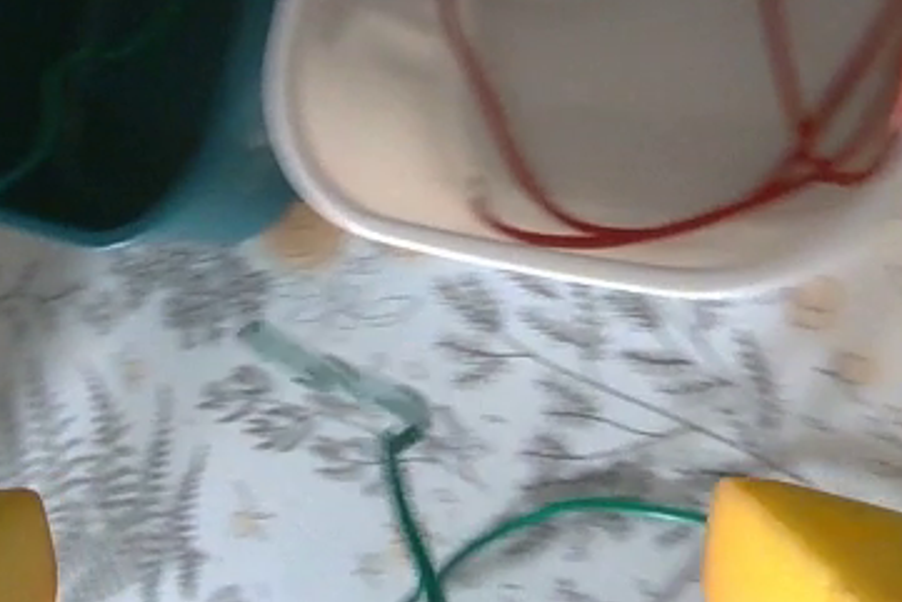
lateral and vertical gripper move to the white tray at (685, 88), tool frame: Right by 8.7 cm / down by 2.2 cm.
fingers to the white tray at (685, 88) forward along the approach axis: 17.7 cm.
